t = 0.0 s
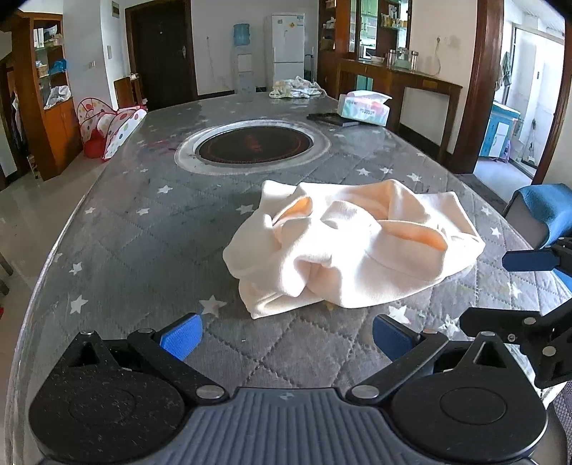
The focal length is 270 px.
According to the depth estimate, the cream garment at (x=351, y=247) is 20 cm from the camera.
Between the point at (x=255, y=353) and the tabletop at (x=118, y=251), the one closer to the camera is the point at (x=255, y=353).
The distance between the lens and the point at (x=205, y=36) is 301 cm.
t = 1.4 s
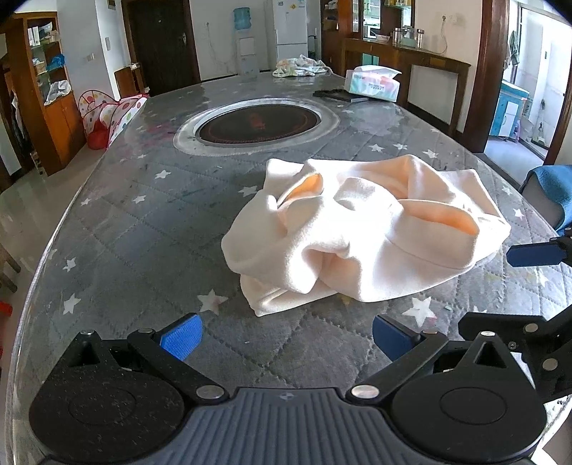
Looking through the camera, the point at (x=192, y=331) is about 13 cm away.
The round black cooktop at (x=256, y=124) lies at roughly 46 cm from the camera.
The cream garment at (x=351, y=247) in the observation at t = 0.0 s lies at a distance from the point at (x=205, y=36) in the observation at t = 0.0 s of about 459 cm.
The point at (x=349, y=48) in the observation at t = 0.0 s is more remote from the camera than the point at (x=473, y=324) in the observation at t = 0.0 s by 304 cm.
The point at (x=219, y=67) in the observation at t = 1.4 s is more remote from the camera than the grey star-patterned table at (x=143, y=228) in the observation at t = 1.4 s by 315 cm.
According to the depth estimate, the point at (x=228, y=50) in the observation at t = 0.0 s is 325 cm from the camera.
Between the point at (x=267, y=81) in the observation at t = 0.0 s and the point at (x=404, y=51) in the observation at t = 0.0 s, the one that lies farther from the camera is the point at (x=267, y=81) in the observation at t = 0.0 s.
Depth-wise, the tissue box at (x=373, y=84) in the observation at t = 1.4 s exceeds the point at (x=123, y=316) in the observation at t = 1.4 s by 33 cm.
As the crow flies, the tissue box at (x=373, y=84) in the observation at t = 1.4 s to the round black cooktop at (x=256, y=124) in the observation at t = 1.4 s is 31 cm.
